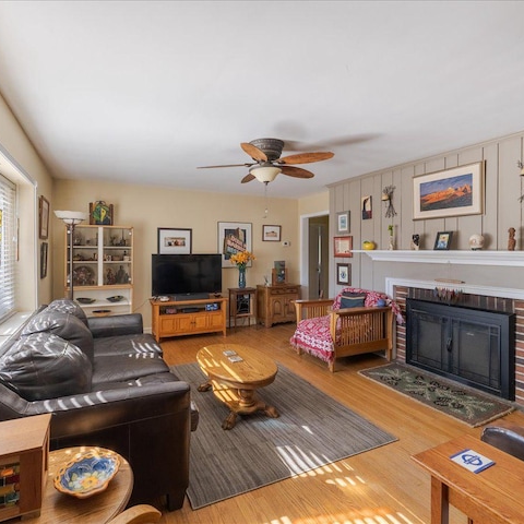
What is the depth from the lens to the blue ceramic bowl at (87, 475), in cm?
115.0
